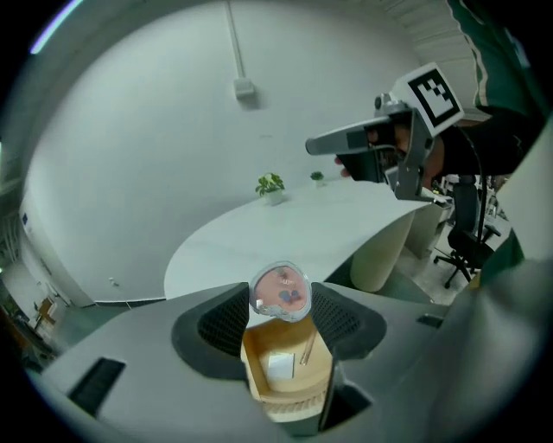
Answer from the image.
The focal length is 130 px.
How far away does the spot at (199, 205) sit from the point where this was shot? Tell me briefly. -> Looking through the camera, the spot at (199, 205) is about 66.6 cm away.
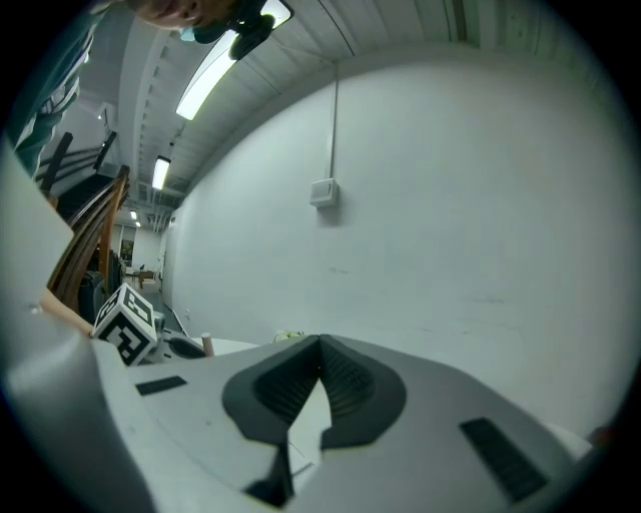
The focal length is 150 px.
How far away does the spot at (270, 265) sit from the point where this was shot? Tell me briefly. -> Looking through the camera, the spot at (270, 265) is about 64.2 cm away.
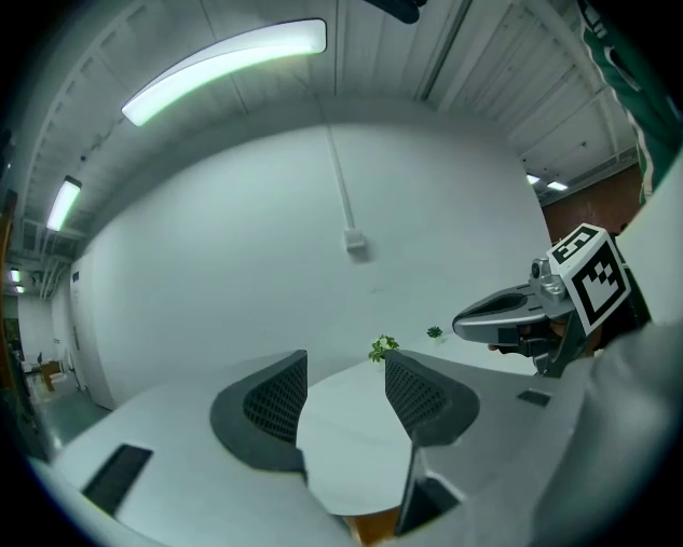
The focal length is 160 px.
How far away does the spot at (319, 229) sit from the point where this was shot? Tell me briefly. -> Looking through the camera, the spot at (319, 229) is about 79.5 cm away.
